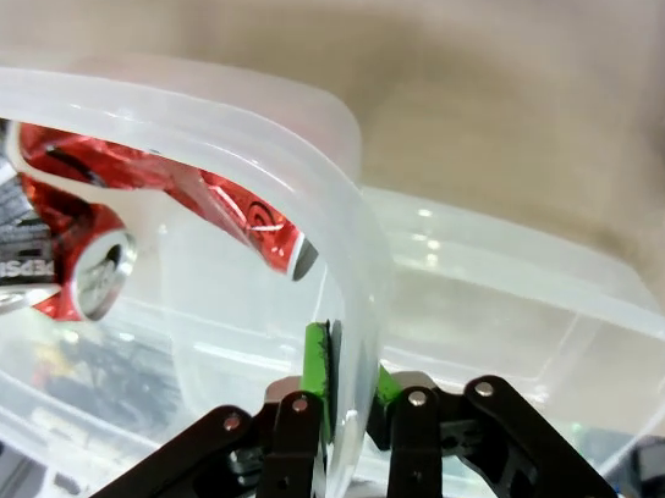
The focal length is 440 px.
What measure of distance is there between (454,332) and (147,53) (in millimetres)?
310

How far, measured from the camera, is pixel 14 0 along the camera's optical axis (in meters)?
0.261

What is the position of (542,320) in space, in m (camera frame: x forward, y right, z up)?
(0.312, 0.161, -0.055)

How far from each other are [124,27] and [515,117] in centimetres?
26.7

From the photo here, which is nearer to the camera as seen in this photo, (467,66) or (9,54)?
(467,66)

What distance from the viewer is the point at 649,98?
207 millimetres

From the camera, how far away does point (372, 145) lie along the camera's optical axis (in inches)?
10.72

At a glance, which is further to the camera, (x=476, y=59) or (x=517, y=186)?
(x=517, y=186)

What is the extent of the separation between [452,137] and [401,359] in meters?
0.197

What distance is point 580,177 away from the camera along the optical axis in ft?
0.812

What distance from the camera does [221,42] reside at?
0.255 meters

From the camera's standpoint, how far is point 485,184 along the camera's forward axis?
0.268 meters

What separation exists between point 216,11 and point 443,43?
14.0cm

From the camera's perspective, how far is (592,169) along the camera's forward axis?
0.242 m

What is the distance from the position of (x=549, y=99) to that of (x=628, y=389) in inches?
11.05

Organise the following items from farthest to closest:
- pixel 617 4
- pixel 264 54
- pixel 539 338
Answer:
1. pixel 539 338
2. pixel 264 54
3. pixel 617 4

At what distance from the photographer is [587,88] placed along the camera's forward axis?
21.7 cm

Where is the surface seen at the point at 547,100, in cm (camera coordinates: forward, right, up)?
(22.9, 12.6, 8.7)

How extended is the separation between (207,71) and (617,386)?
0.421 metres

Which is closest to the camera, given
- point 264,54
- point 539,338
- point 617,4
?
point 617,4

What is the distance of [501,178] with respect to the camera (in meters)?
0.263

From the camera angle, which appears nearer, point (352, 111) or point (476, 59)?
point (476, 59)

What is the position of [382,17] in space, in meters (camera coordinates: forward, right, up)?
(0.227, 0.028, 0.131)
